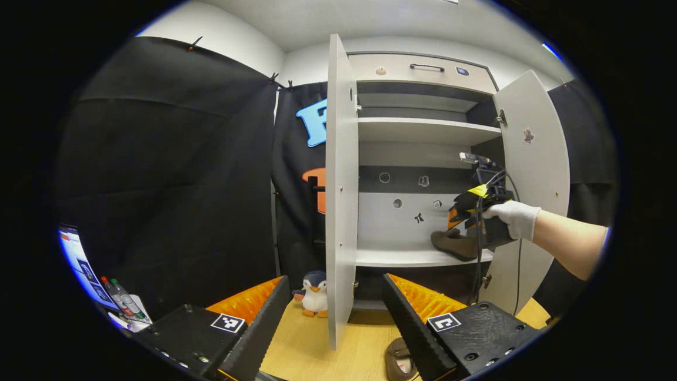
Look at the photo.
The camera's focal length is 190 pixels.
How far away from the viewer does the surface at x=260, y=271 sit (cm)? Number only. 98.0
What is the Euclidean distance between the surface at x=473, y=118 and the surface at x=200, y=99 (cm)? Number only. 115.9
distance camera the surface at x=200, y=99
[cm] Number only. 56.8
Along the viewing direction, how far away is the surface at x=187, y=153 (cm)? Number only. 57.4
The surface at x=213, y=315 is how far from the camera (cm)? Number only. 6.1
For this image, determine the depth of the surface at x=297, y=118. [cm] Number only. 111.5
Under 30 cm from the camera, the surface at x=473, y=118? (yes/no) no
